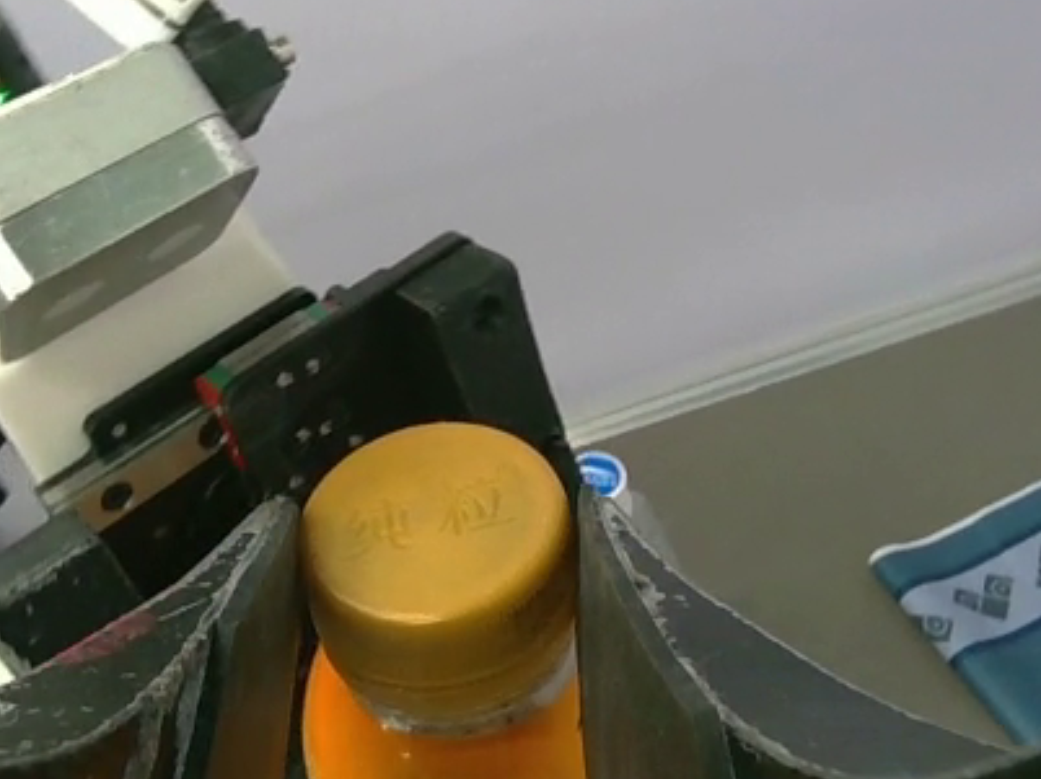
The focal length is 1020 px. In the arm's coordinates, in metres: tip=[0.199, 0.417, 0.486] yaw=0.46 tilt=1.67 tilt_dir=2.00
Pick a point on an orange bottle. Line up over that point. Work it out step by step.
Orange bottle: pixel (446, 775)
Spot straight below the gripper: (440, 518)
Gap right in the picture ≈ -0.006 m
Gap up in the picture ≈ -0.027 m
Picture right, in the arm's axes = (cos(yaw), sin(yaw)) = (cos(0.46), sin(0.46)) = (0.896, 0.444)
Picture up, in the arm's axes = (-sin(yaw), cos(yaw)) = (-0.444, 0.896)
Move = gap right × picture right + gap up × picture up = -0.006 × (0.896, 0.444) + (-0.027) × (-0.444, 0.896) = (0.007, -0.027) m
Goal = tip + move = (0.199, 0.417) + (0.007, -0.027) = (0.206, 0.390) m
Length of the move = √(0.007² + (-0.027)²) = 0.028 m
Lined up to begin with (within 0.02 m)? 0.028 ≥ 0.02, so no
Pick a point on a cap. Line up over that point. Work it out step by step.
Cap: pixel (441, 578)
Spot straight below the gripper: (440, 518)
Gap right in the picture ≈ 0.002 m
Gap up in the picture ≈ -0.016 m
Picture right, in the arm's axes = (cos(yaw), sin(yaw)) = (cos(0.46), sin(0.46)) = (0.896, 0.444)
Picture up, in the arm's axes = (-sin(yaw), cos(yaw)) = (-0.444, 0.896)
Move = gap right × picture right + gap up × picture up = 0.002 × (0.896, 0.444) + (-0.016) × (-0.444, 0.896) = (0.009, -0.013) m
Goal = tip + move = (0.199, 0.417) + (0.009, -0.013) = (0.208, 0.404) m
Length of the move = √(0.009² + (-0.013)²) = 0.016 m
Lined up to begin with (within 0.02 m)? 0.016 < 0.02, so yes
